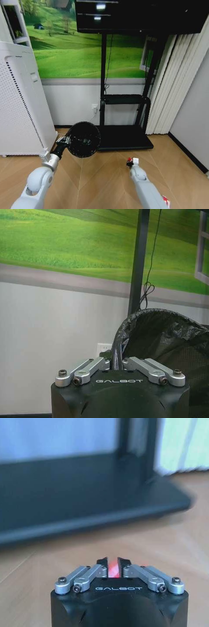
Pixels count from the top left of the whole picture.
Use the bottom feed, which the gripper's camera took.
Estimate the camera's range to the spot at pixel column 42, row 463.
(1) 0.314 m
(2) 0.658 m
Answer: (2)
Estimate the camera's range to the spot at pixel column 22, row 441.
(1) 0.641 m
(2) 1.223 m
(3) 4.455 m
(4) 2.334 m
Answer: (1)
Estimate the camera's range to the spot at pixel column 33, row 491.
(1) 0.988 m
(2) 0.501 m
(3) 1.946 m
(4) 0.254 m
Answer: (2)
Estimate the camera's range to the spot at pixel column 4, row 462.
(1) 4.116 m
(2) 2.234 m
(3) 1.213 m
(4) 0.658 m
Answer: (4)
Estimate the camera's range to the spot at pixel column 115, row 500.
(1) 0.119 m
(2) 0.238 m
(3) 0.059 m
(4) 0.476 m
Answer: (4)
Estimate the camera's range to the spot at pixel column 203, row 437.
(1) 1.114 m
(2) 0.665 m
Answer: (2)
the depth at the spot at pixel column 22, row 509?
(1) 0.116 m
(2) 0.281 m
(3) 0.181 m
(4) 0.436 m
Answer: (4)
